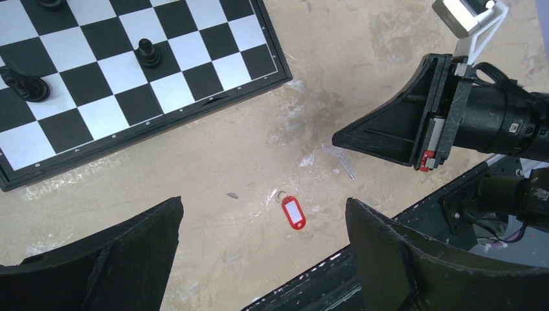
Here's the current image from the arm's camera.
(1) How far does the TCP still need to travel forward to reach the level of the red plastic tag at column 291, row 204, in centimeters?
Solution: approximately 12.1 centimeters
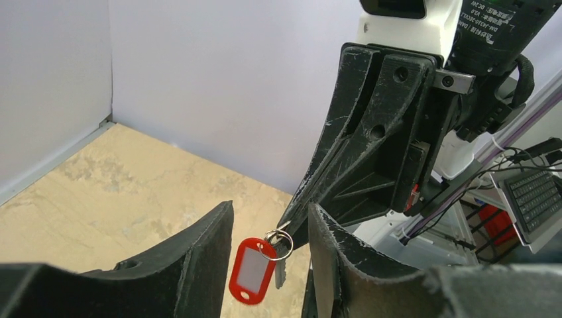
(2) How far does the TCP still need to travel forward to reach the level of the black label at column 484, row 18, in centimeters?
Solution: approximately 11.5 centimeters
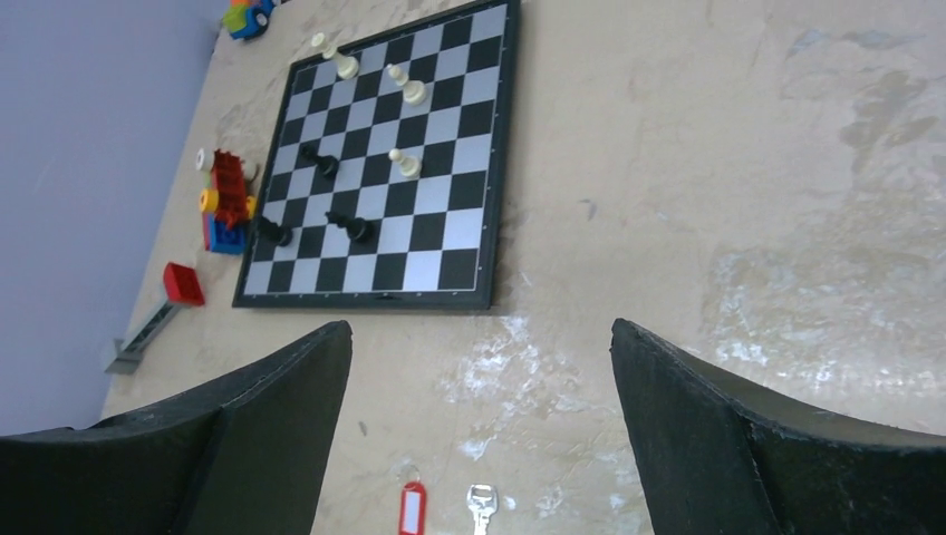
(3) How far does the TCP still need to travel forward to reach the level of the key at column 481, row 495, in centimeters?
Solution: approximately 4.5 centimeters
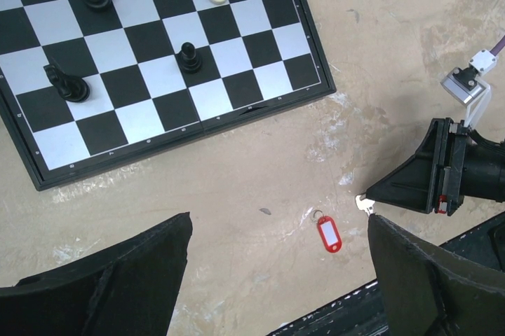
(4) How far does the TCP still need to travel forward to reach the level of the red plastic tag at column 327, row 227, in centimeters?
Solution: approximately 11.7 centimeters
